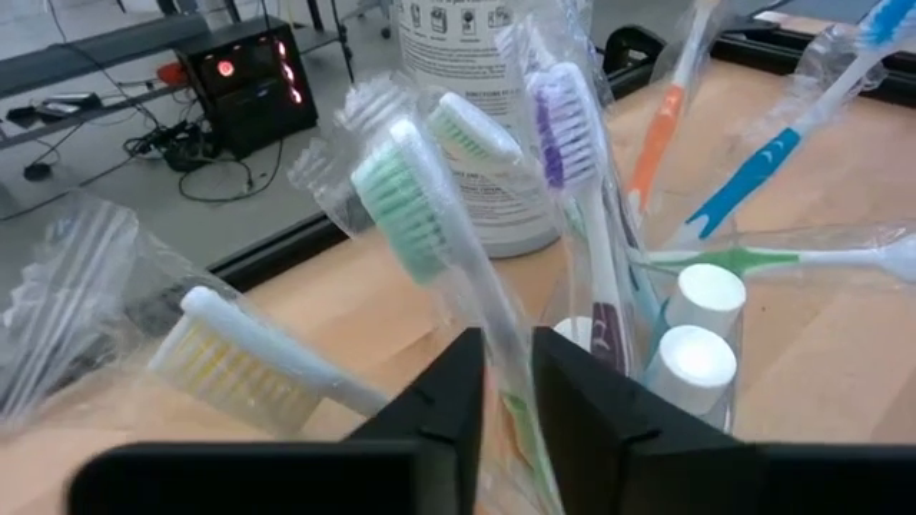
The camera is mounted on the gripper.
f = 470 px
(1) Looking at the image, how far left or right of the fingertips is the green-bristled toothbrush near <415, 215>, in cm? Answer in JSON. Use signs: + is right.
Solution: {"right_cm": -2.1}
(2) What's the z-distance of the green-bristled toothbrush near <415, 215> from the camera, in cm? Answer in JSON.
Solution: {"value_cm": 11.3}
